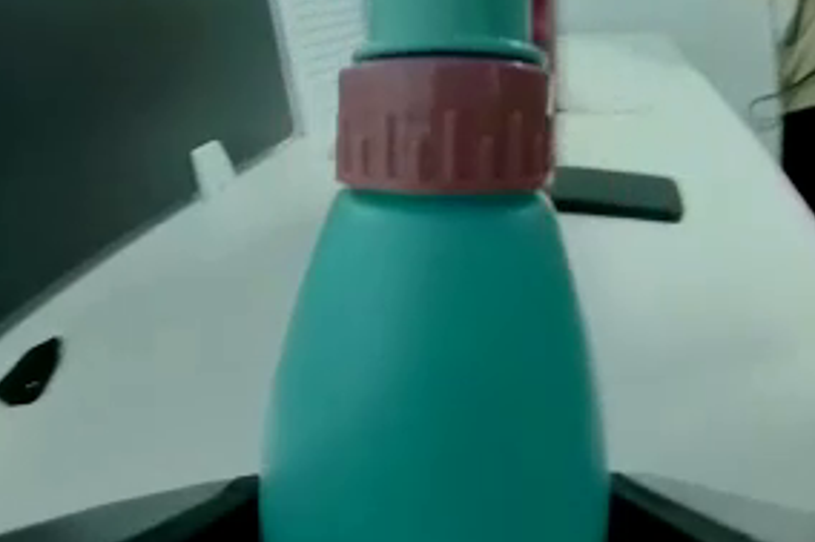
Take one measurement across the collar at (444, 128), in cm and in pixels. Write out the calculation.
True span: about 1.8 cm
Opposite edges: (444, 55), (444, 193)
Span in pixels = 193 - 55 = 138 px
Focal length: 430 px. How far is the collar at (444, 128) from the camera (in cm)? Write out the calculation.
Distance = focal length * true span / span in pixels = 430 * 1.8 / 138 = 5.6 cm
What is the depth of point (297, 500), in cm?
6.0
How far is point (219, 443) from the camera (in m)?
0.183
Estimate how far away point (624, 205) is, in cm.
31.6
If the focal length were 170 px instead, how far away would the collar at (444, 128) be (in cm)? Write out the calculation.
Distance = focal length * true span / span in pixels = 170 * 1.8 / 138 = 2.2 cm
